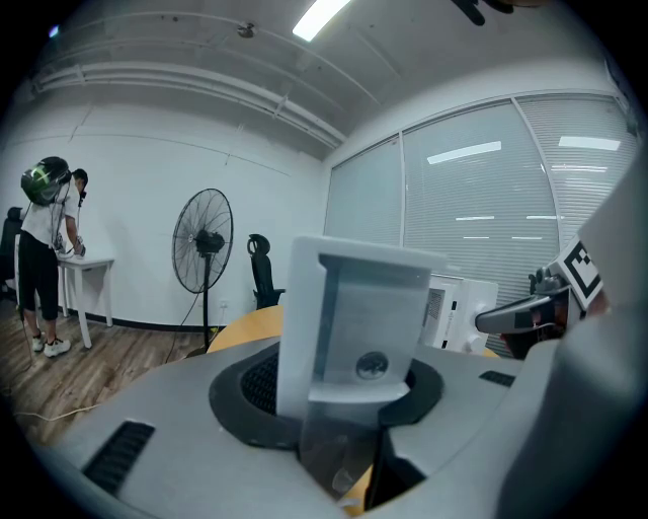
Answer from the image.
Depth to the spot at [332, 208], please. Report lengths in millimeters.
Maybe 1926 mm.

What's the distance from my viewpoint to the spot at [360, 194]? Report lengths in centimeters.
Approximately 157 cm.

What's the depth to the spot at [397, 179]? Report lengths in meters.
I'd say 1.23 m.

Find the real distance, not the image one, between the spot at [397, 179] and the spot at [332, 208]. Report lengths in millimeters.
~897 mm

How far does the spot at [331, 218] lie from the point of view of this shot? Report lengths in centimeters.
The camera is 192 cm from the spot at [331, 218].

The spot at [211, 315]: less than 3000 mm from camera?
Yep

